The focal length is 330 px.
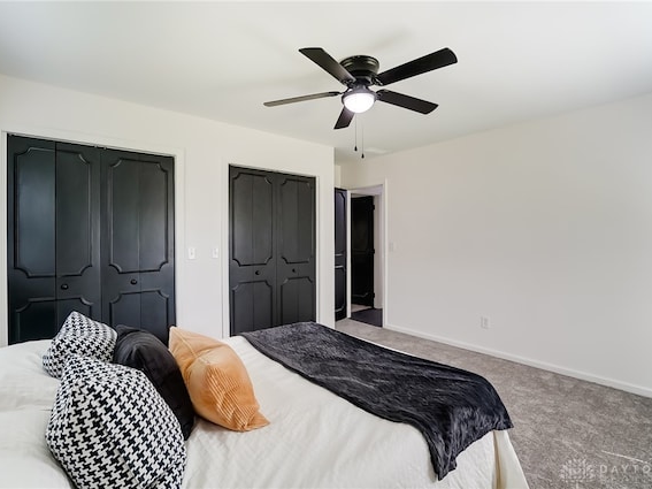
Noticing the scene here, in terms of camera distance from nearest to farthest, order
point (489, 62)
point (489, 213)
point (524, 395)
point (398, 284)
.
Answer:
point (489, 62) → point (524, 395) → point (489, 213) → point (398, 284)

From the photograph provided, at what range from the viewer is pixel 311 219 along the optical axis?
4188 mm

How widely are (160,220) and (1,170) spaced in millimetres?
1109

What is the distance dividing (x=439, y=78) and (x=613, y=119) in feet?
5.58

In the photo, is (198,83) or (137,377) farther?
(198,83)

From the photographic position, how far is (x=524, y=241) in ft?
11.2

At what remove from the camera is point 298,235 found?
13.3ft

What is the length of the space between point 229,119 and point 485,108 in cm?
243

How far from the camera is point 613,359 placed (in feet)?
9.53

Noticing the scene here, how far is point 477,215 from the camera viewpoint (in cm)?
379

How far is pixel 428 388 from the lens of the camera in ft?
4.98

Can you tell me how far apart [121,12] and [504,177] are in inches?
140

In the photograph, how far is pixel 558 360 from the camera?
3.20 meters

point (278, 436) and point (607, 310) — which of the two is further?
point (607, 310)

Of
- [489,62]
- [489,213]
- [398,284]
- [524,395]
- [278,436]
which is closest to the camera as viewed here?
[278,436]

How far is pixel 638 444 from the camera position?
2.08 meters

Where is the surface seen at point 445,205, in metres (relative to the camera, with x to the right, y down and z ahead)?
(1.46, -0.48, 4.07)

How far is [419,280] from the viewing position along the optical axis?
4.37m

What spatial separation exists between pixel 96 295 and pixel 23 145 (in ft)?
4.13

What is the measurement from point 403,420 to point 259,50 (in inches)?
84.8

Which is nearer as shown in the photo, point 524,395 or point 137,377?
point 137,377

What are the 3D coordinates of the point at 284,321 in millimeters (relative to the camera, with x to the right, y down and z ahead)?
(-501, 927, 3958)

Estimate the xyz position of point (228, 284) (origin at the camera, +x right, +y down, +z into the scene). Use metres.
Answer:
(-1.03, 0.42, 3.44)
